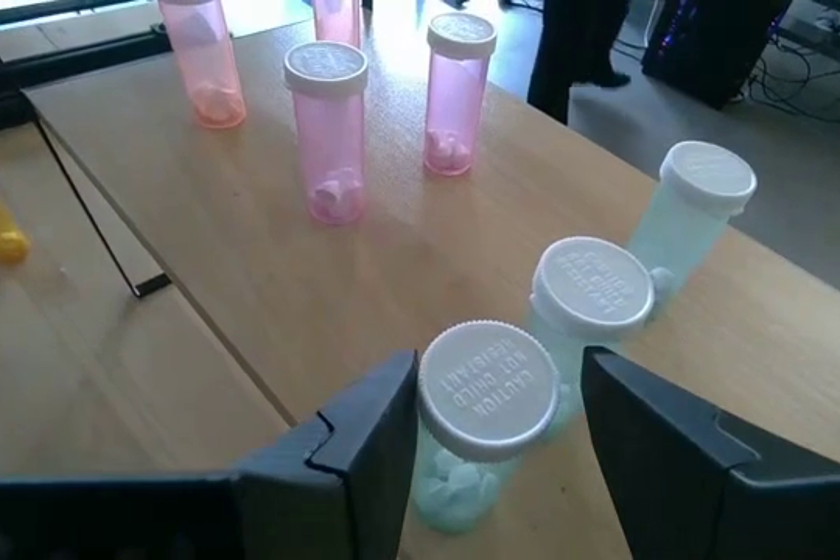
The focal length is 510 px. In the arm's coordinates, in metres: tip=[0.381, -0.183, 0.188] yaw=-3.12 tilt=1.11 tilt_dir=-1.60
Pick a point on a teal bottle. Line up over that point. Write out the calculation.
Teal bottle: pixel (483, 408)
Spot straight below the gripper: (510, 366)
Gap right in the picture ≈ -0.008 m
Gap up in the picture ≈ -0.017 m
Picture right, in the arm's axes = (cos(yaw), sin(yaw)) = (cos(-3.12), sin(-3.12)) = (-1.000, -0.022)
Picture up, in the arm's axes = (-sin(yaw), cos(yaw)) = (0.022, -1.000)
Move = gap right × picture right + gap up × picture up = -0.008 × (-1.000, -0.022) + (-0.017) × (0.022, -1.000) = (0.008, 0.017) m
Goal = tip + move = (0.381, -0.183) + (0.008, 0.017) = (0.389, -0.166) m
Distance to move = √(0.008² + 0.017²) = 0.019 m
Lined up to begin with (within 0.02 m)? 0.019 < 0.02, so yes
